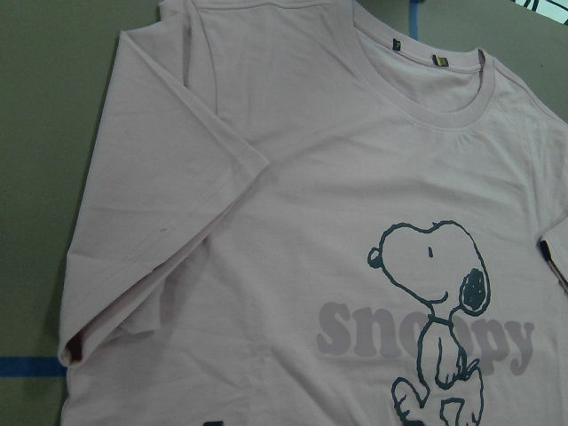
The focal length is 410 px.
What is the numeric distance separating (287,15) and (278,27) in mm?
17

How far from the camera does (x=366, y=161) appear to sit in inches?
13.31

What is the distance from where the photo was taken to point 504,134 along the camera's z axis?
1.363 ft

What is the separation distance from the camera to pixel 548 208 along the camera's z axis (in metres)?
0.414

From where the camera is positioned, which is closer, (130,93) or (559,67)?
(130,93)

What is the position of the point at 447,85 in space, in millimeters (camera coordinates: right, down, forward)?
(158, -126, 400)

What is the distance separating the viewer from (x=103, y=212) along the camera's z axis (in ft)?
0.816

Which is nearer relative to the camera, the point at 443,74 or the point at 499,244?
the point at 499,244

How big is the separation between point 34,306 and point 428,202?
296mm

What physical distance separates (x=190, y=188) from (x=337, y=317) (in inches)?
5.36

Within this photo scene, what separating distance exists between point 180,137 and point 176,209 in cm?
5.1

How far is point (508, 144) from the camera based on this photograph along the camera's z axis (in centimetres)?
41.4

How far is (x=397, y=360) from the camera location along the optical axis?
30.3cm

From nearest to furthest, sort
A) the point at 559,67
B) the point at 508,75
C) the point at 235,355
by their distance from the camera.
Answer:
the point at 235,355
the point at 508,75
the point at 559,67

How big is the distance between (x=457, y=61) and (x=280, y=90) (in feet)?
0.682

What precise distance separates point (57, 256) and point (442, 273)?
0.924ft

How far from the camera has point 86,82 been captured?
0.872 feet

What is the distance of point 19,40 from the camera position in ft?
0.839

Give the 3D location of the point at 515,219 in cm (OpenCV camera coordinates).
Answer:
(21.8, 0.4, 39.0)

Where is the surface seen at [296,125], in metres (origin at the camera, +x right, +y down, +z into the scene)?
(0.010, -0.070, 0.320)

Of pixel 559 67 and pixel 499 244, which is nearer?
pixel 499 244

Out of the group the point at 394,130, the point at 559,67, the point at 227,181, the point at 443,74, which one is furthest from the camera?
the point at 559,67

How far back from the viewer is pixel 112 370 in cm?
23.0
